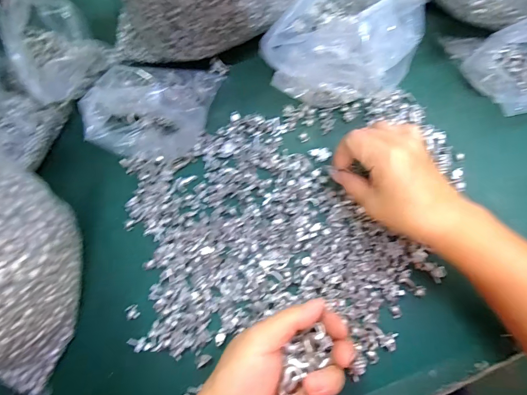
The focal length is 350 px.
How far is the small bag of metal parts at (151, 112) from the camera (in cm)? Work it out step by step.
Opposite edges: (78, 107), (207, 116)
Physical span: about 14.1 cm
Span in the image = sqrt((207 - 78)^2 + (116 - 107)^2) = 129 px
Depth = focal length * physical span / span in the image = 350 * 14.1 / 129 = 38.3 cm
